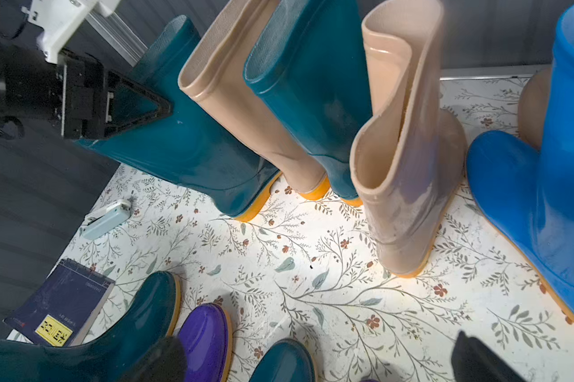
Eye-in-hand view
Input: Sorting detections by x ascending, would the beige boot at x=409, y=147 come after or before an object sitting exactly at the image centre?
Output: after
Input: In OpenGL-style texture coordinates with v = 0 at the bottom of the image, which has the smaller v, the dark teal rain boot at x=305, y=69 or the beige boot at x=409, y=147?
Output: the beige boot
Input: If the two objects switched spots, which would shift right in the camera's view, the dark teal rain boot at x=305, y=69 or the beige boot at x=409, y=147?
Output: the dark teal rain boot
